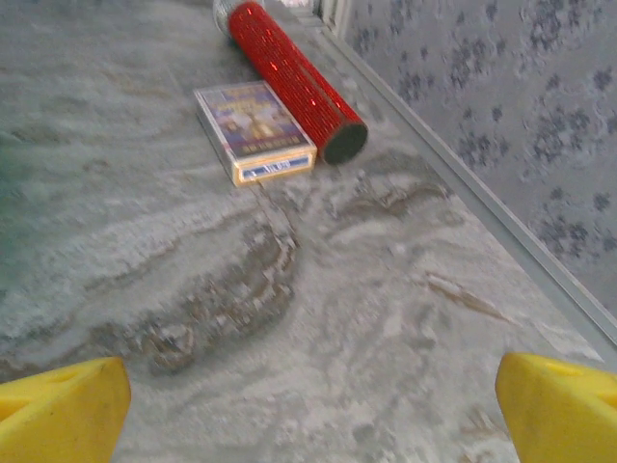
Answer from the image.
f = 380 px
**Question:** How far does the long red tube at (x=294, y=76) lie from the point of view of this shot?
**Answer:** About 280 millimeters

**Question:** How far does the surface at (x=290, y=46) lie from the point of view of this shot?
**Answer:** About 300 millimeters

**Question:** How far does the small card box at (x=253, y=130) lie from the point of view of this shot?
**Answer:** About 260 millimeters

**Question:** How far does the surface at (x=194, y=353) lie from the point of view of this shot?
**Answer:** About 176 millimeters

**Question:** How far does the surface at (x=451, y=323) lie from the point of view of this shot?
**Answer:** About 206 millimeters

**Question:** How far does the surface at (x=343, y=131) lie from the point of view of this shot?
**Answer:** About 251 millimeters

